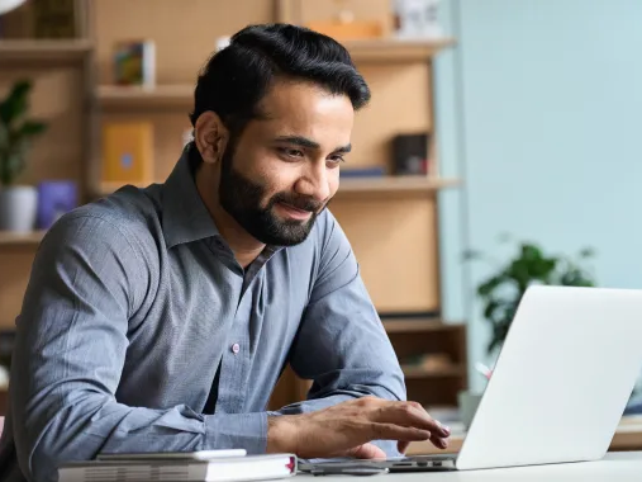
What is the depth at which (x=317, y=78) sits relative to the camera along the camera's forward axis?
1.85 metres

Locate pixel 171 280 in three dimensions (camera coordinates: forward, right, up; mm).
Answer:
(1801, -216, -58)

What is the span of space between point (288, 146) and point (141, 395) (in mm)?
419

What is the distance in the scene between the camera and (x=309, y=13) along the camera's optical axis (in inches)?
215

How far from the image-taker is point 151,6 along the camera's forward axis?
215 inches

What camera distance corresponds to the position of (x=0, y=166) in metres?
5.17

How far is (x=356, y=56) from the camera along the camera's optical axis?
5.35 m

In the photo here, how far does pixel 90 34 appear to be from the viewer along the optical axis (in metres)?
5.43

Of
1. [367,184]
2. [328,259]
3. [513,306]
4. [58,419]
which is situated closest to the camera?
[58,419]

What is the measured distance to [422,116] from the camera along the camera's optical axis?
18.1 feet

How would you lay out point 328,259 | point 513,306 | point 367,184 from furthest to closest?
point 367,184 > point 513,306 > point 328,259

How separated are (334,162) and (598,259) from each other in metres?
4.08

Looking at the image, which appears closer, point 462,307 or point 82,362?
point 82,362

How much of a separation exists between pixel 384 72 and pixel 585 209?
115 centimetres

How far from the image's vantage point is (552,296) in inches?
56.4

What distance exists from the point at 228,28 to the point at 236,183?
3.70m

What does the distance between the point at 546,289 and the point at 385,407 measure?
253 millimetres

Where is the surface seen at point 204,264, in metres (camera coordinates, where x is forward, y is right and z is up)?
(1.86, -0.17, -0.03)

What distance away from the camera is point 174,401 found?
1.84 m

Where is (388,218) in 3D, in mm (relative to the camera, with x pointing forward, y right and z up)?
(5485, 295, 97)

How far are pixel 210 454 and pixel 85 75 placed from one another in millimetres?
4341

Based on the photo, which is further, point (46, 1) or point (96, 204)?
point (46, 1)
